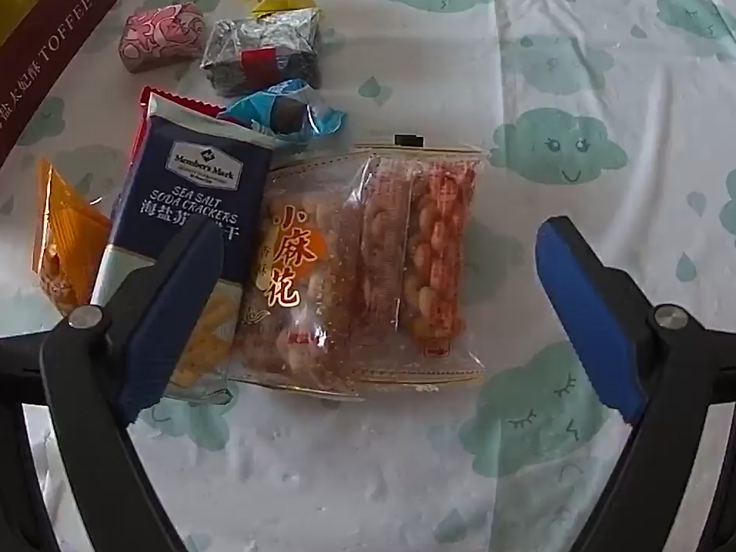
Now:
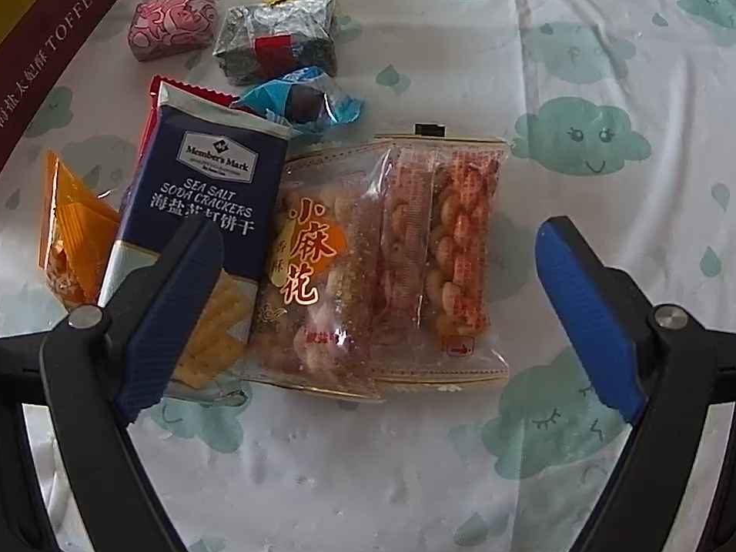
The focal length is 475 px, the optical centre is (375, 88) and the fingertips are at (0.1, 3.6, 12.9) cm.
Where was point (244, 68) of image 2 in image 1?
[231, 79]
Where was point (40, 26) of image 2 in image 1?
[33, 37]
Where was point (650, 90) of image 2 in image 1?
[628, 100]
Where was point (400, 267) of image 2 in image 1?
[379, 271]
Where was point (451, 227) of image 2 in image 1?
[428, 233]
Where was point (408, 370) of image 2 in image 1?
[387, 371]
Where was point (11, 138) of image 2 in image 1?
[5, 145]
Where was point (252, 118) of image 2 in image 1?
[238, 128]
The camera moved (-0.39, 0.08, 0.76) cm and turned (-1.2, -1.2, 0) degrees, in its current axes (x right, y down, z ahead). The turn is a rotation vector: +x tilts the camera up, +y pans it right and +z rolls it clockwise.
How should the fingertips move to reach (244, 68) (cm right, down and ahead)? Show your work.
Match in image 1: (231, 79)
Lens distortion: small
With the camera's turn undone = (231, 79) rotated by (1.2, 1.2, 0) degrees = (242, 69)
Parallax in x = 242 - 244 = -2 px, too small to triangulate
Depth by eye ≈ 23.2 cm
Right of the camera ≈ -6.6 cm
Down from the camera ≈ -1.0 cm
Offset = (right, down, depth) - fingertips = (-6.6, -1.0, 23.2) - (0.1, 3.6, 12.9) = (-6.7, -4.6, 10.3) cm
Between the fingers? no
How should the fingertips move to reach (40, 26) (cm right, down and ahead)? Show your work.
Match in image 1: (33, 37)
Lens distortion: too large to triangulate
Depth by eye ≈ 24.0 cm
Right of the camera ≈ -20.8 cm
Down from the camera ≈ -3.9 cm
Offset = (right, down, depth) - fingertips = (-20.8, -3.9, 24.0) - (0.1, 3.6, 12.9) = (-20.9, -7.5, 11.1) cm
Between the fingers? no
